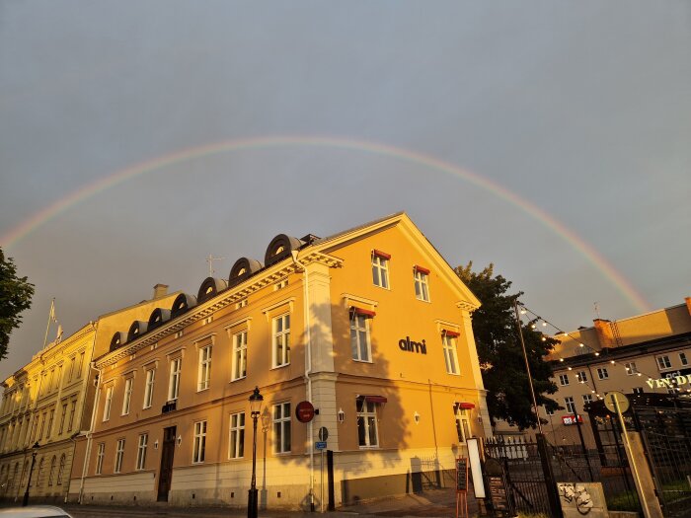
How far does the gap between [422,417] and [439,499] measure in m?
4.63

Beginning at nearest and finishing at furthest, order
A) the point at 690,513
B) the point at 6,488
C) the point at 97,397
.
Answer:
1. the point at 690,513
2. the point at 97,397
3. the point at 6,488

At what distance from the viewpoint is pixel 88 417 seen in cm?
3494

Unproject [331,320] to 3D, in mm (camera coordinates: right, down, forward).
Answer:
(-616, 2635, 18844)

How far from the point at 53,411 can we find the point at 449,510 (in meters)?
41.6

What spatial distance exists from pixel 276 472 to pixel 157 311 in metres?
17.8

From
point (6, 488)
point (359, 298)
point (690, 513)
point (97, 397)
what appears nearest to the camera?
point (690, 513)

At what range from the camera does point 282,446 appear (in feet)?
59.5

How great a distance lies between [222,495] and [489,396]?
62.4 ft

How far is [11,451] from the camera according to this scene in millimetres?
48938

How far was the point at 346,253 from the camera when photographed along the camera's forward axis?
2103 centimetres

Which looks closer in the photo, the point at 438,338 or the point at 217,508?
the point at 217,508

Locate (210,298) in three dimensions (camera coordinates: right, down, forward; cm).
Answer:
(-774, 227, 2514)

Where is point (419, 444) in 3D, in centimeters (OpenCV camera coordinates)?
(336, 848, 2000)

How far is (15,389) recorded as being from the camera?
55.2 meters

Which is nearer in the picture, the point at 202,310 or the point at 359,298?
the point at 359,298

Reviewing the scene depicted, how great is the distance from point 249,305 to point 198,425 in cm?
725

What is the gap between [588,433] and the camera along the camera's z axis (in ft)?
170

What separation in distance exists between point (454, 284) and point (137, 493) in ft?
75.9

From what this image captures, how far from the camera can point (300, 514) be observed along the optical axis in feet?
50.2

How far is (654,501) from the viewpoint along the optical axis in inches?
391

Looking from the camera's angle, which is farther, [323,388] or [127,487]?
[127,487]

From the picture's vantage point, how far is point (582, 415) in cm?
5456
